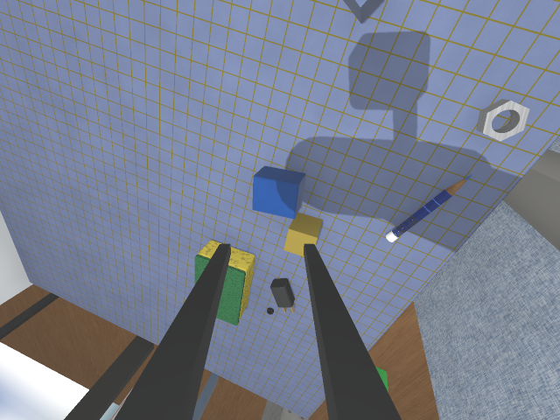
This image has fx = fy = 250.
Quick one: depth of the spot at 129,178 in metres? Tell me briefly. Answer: Roughly 0.343 meters.
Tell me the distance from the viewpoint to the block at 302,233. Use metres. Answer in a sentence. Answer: That's 0.256 meters.
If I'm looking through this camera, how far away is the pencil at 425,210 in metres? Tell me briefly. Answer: 0.239 meters or so.
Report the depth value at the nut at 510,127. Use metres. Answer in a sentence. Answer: It's roughly 0.192 meters from the lens.
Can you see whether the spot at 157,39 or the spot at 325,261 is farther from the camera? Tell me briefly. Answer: The spot at 325,261, by depth.
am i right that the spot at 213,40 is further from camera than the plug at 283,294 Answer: no
